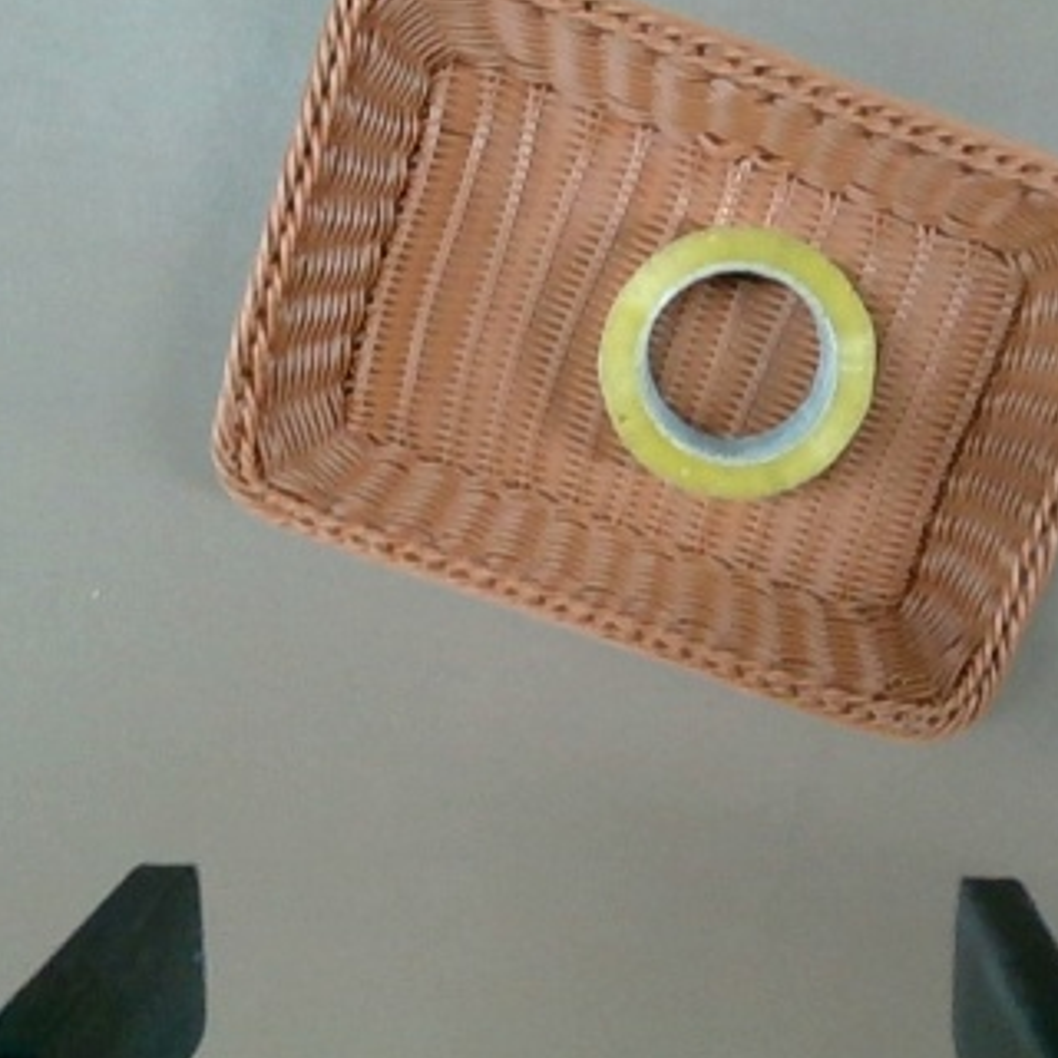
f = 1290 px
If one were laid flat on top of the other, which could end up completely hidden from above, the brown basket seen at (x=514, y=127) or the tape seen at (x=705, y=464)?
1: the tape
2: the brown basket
1
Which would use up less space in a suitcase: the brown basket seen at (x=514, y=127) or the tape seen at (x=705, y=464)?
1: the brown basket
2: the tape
2
